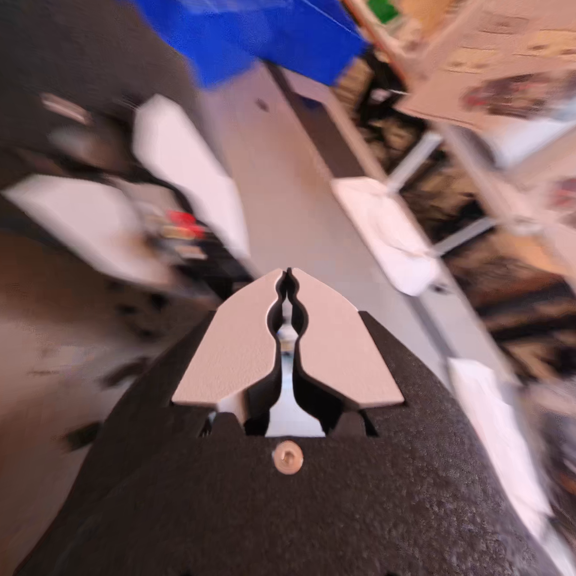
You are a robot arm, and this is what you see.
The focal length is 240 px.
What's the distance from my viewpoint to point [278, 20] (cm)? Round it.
34

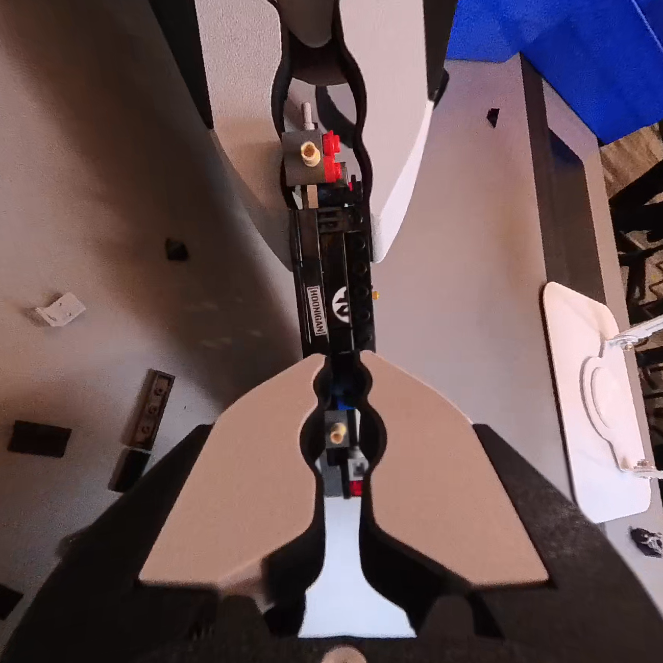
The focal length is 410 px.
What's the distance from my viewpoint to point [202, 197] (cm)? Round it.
21

